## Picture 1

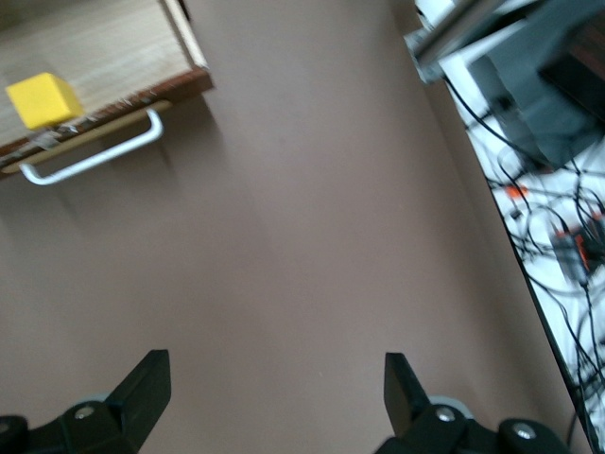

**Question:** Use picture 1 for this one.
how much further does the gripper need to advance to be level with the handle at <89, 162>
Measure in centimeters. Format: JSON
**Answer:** {"value_cm": 28.5}

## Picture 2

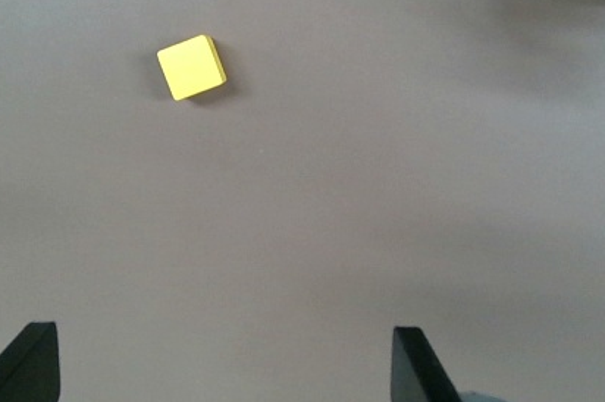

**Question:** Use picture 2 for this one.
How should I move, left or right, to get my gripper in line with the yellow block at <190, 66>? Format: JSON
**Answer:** {"value": "left"}

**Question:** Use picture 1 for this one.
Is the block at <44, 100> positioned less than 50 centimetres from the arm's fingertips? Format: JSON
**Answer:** {"value": true}

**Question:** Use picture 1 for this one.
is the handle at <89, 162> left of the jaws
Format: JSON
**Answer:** {"value": true}

